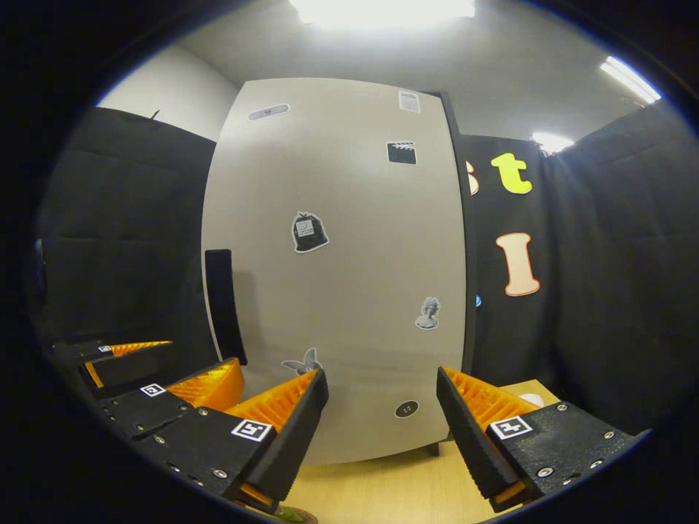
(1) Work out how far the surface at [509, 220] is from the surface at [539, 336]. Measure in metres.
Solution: Approx. 0.587 m.
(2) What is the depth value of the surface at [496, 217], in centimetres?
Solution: Approx. 83.1 cm.
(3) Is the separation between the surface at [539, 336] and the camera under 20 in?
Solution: No.
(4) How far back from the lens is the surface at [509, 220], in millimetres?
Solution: Approx. 813 mm.
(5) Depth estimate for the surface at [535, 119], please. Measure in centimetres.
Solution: Approx. 81.3 cm.
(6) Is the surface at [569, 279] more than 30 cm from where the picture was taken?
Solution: Yes.
